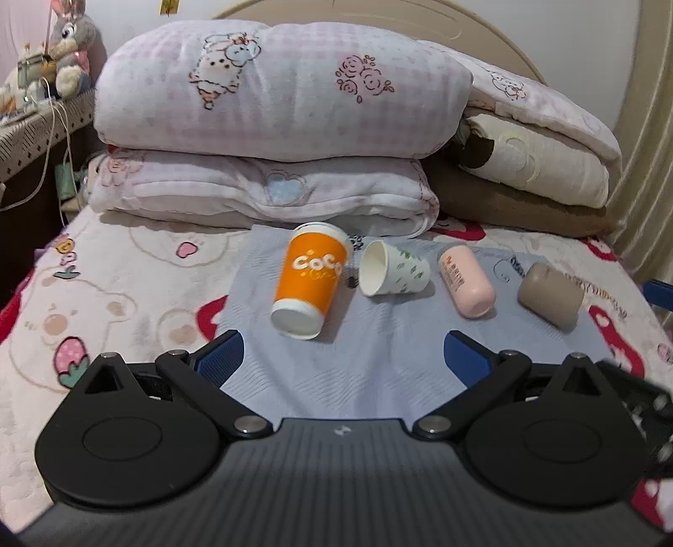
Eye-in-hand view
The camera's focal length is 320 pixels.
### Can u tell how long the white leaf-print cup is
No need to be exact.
~10 cm

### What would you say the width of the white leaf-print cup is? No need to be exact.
~6 cm

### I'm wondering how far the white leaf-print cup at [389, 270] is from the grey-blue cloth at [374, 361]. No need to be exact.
~11 cm

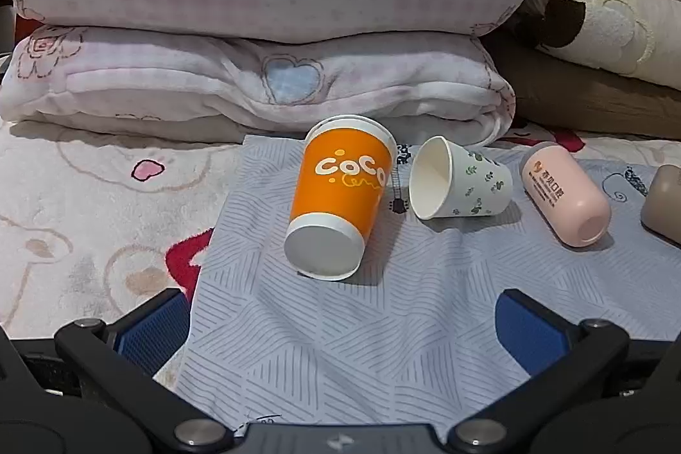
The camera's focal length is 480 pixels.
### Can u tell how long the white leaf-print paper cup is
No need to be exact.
~10 cm

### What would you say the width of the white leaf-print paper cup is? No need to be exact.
~6 cm

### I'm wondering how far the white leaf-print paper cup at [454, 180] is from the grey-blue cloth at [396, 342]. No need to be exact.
~15 cm

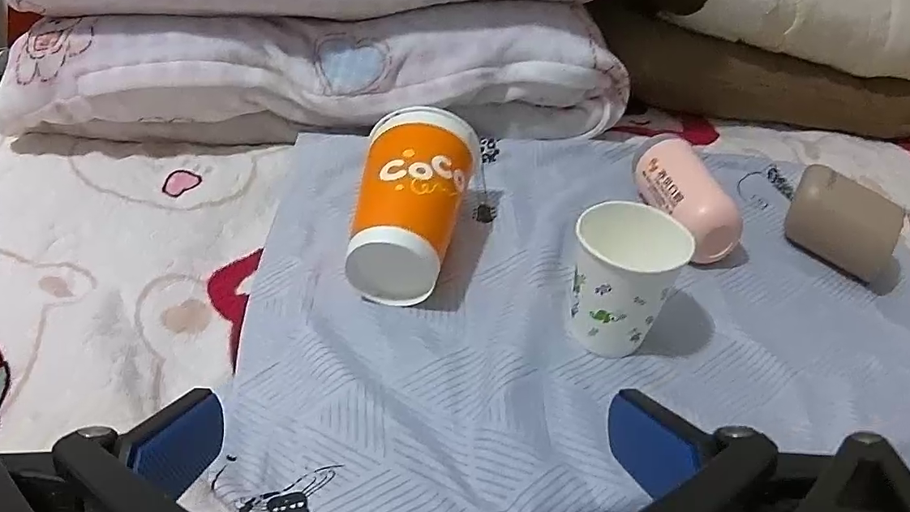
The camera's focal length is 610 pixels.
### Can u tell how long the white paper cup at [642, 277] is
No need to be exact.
~10 cm

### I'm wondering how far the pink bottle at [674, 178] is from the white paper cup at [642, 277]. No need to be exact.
~17 cm

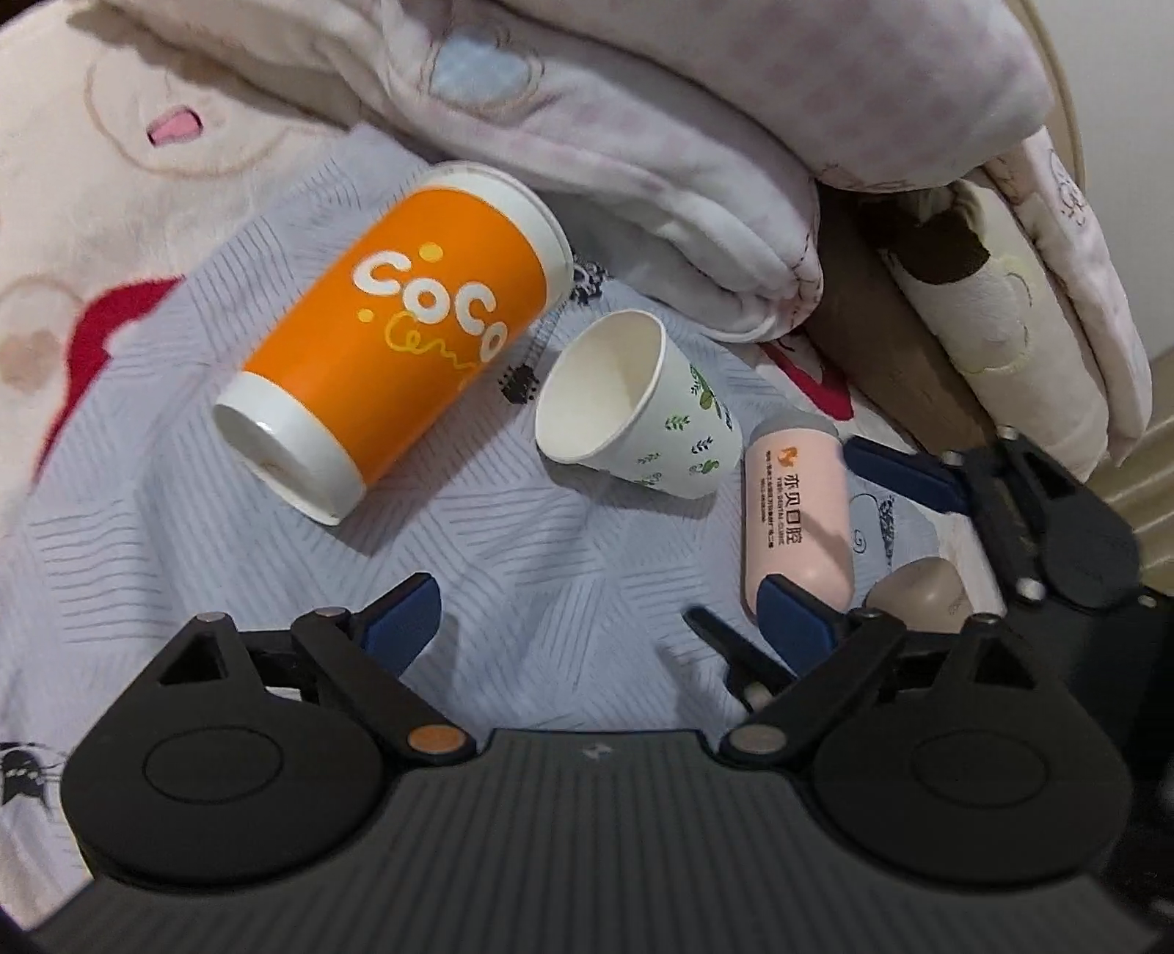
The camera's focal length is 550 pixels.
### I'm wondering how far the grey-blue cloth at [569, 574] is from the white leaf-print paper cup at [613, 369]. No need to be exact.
~9 cm

